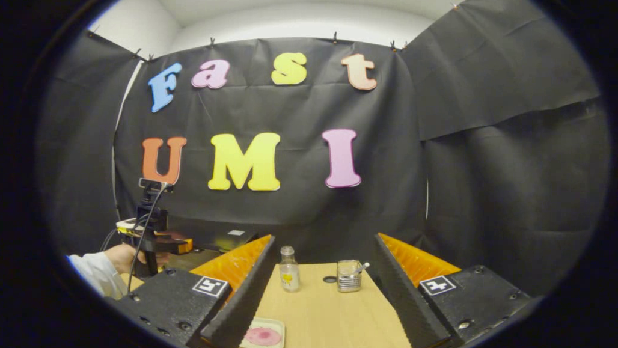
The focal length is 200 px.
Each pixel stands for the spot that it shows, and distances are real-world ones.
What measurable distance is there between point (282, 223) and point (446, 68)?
113.7 cm

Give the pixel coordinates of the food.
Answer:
(263, 336)

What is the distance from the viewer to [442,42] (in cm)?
54.3

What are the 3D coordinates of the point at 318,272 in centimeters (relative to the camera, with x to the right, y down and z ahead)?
(3.0, 44.9, 67.9)

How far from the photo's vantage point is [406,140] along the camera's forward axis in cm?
87.9

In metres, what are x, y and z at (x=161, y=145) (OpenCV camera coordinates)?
(-0.825, -0.161, 0.824)

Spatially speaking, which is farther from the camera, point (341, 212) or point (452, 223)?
point (341, 212)

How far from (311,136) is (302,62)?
517 millimetres

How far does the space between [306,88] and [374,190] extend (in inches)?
26.98

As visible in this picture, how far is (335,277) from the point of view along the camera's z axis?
24.37 inches

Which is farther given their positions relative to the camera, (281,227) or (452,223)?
(281,227)

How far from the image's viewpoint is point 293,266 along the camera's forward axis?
0.534 metres

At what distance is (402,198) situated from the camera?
855 mm

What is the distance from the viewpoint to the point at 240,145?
0.899 metres

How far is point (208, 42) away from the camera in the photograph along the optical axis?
0.890m

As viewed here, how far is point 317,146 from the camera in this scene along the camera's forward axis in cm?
90.9

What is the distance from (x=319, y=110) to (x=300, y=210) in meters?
0.550
